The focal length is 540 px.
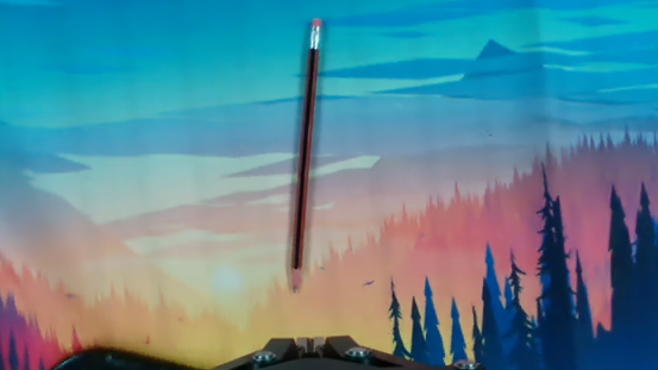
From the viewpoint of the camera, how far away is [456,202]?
0.376 meters

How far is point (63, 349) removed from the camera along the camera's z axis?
370 mm

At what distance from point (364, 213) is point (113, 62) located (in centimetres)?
20.2

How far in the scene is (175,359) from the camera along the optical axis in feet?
1.226

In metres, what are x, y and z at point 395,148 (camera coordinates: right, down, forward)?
(0.046, -0.026, 0.375)

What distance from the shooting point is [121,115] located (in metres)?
0.371

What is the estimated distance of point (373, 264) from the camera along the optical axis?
1.234ft

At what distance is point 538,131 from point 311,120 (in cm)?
15.6

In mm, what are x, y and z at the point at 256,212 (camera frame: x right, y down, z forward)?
(-51, 19, 374)

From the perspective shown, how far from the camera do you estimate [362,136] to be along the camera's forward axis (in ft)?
1.229

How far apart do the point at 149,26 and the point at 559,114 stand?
288 millimetres

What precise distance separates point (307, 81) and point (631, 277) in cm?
26.3

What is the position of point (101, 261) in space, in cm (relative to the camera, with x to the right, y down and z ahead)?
(-15.9, 5.3, 37.2)

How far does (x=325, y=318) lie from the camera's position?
377 millimetres

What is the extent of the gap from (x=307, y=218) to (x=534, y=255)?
0.525ft

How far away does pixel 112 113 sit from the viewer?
0.371m

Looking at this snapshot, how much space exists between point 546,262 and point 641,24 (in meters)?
0.175

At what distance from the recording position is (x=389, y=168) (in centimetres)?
37.5
